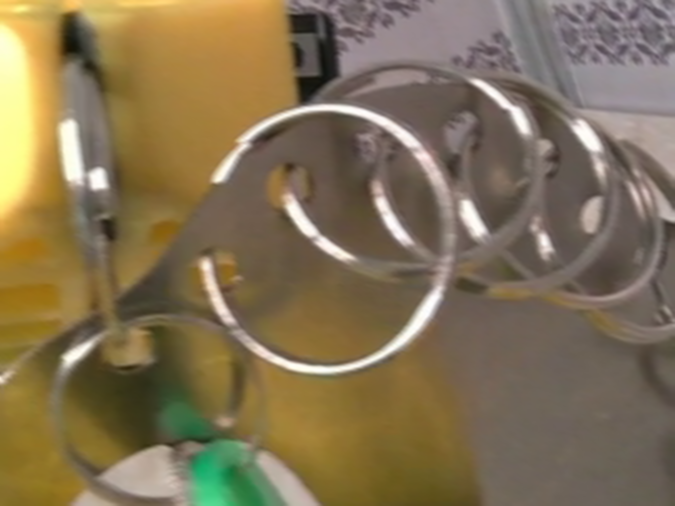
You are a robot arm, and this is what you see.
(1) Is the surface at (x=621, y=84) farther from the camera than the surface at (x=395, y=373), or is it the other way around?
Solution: the surface at (x=621, y=84)
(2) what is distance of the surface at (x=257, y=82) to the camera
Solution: approximately 3.5in
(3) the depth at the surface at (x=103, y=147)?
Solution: approximately 2.8in
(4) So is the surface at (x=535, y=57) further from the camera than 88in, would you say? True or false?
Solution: false
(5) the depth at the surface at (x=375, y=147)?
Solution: approximately 3.5in
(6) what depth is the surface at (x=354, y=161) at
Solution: approximately 3.5in
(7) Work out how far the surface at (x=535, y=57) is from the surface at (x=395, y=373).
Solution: approximately 35.0in
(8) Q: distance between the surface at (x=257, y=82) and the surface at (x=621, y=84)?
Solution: approximately 33.2in
